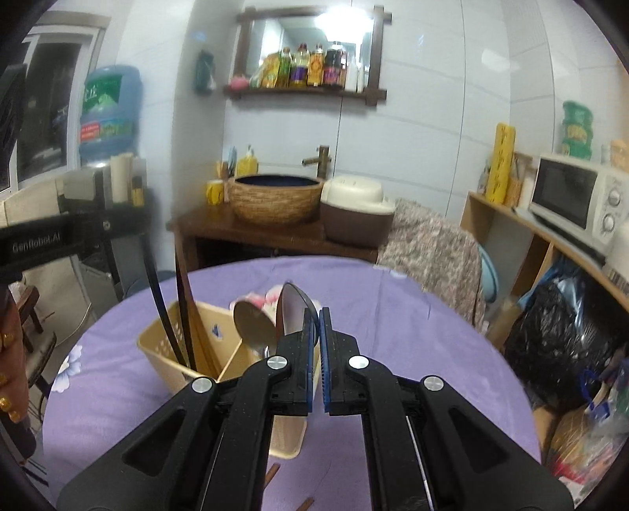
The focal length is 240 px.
Quick check: how far is the spot at pixel [368, 352] from the spot at pixel [364, 449] in centimetres? Leave out the unit.

16.0

What's the camera depth reading for the spot at pixel [343, 131] in centimetres? Leave out the unit.

99.2

Can you tell how far the spot at pixel [181, 312] is from the camera in centimetres? Leave out the unit.

18.9

Tell which is farther away: the spot at pixel [368, 352] or the spot at pixel [458, 418].

spot at pixel [368, 352]

How far do you reckon the spot at pixel [458, 418] is from the spot at pixel [181, 312] in centimetres? Leave out the unit.

21.5

